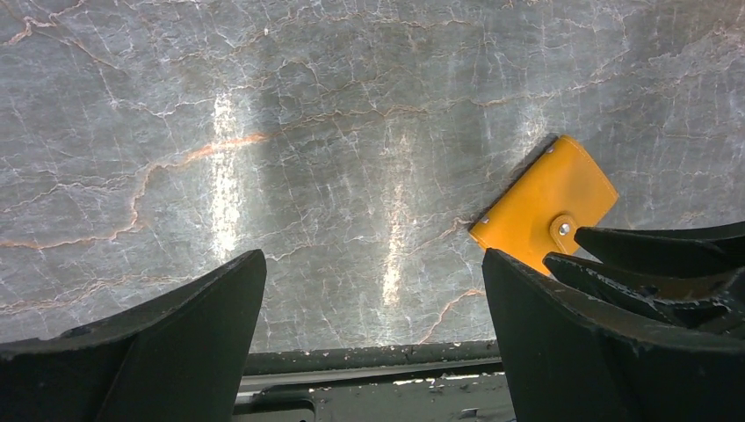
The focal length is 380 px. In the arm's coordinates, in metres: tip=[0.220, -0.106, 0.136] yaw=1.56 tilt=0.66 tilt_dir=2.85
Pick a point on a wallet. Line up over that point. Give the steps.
Wallet: pixel (560, 200)
Spot straight below the gripper: (337, 194)
Offset right in the picture ~ 0.170 m
Offset up in the picture ~ -0.008 m
Picture right, in the arm's axes = (cos(yaw), sin(yaw)) = (cos(1.56), sin(1.56)) = (0.011, 1.000)
Picture up, in the arm's axes = (-sin(yaw), cos(yaw)) = (-1.000, 0.011)
Move = offset right * picture right + offset up * picture up = 0.170 * (0.011, 1.000) + (-0.008) * (-1.000, 0.011) = (0.010, 0.170) m
Goal = tip + move = (0.220, -0.106) + (0.010, 0.170) = (0.230, 0.064) m
Length of the move = sqrt(0.010**2 + 0.170**2) = 0.170 m
Lined up before the move (within 0.02 m)? 0.170 >= 0.02, so no
